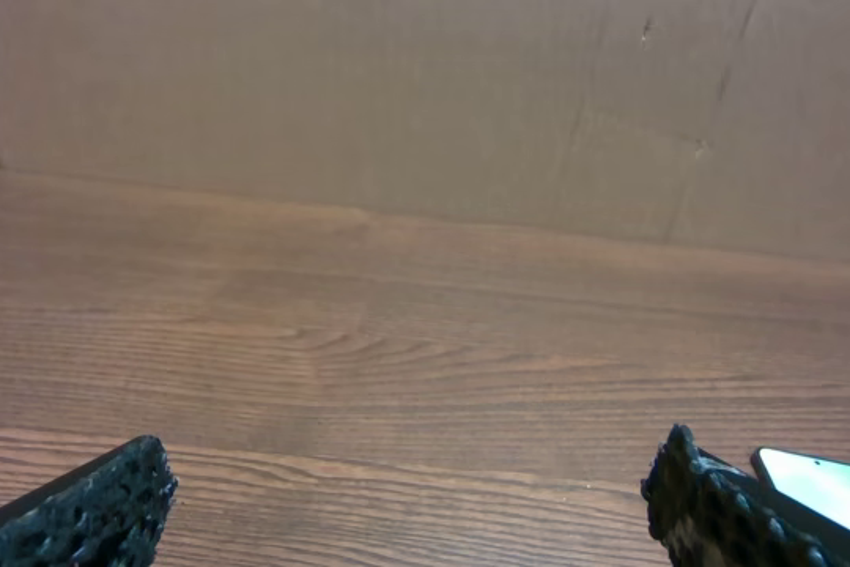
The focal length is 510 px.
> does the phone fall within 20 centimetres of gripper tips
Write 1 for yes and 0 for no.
0
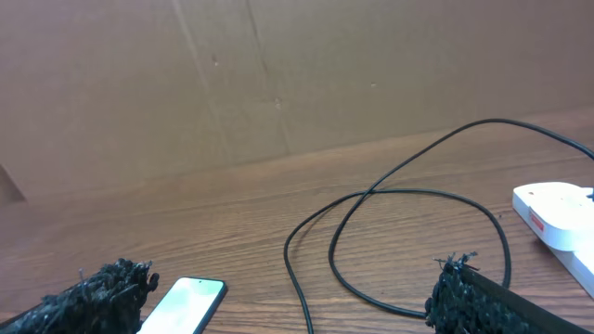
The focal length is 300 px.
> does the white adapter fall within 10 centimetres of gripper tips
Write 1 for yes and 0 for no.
0
